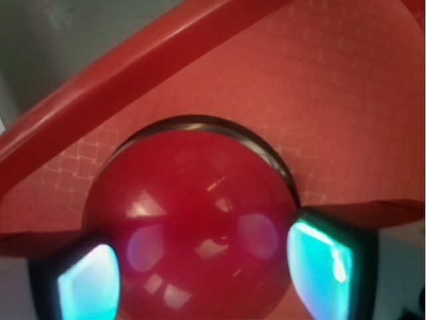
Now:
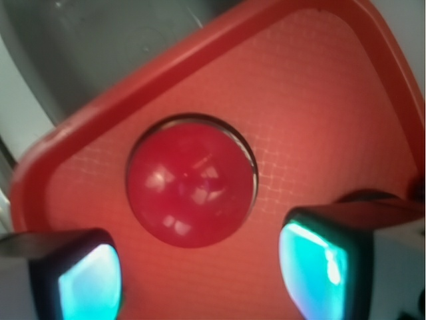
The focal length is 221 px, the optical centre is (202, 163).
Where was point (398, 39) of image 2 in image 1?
out of view
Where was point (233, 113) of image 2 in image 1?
[257, 115]
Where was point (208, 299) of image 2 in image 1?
out of view
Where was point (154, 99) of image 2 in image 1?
[143, 95]
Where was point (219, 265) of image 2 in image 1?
out of view
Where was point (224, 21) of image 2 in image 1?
out of view
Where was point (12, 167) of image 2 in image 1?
out of view
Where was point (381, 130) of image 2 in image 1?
out of view
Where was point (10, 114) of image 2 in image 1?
out of view
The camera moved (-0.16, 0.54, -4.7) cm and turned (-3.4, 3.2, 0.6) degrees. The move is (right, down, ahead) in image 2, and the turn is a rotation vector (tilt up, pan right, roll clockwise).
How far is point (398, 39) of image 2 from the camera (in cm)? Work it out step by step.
Match in image 1: out of view, so can't triangulate
Depth by eye ≈ 14.7 cm
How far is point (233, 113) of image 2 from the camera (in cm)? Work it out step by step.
Match in image 1: (257, 115)
Lens distortion: small
With the camera's turn undone = (257, 115) rotated by (3.4, -3.2, -0.6) degrees = (244, 101)
Parallax in y = 101 - 113 = -12 px
Pixels from centre = 101 - 163 = -62 px
Depth = (focal length * move down - pixels from centre * move ahead) / parallax = (221 * 0.54 - (-62) * (-4.7)) / (-12) = (119.34 - 291.4) / (-12) = -172.06 / (-12) = 14.3 cm
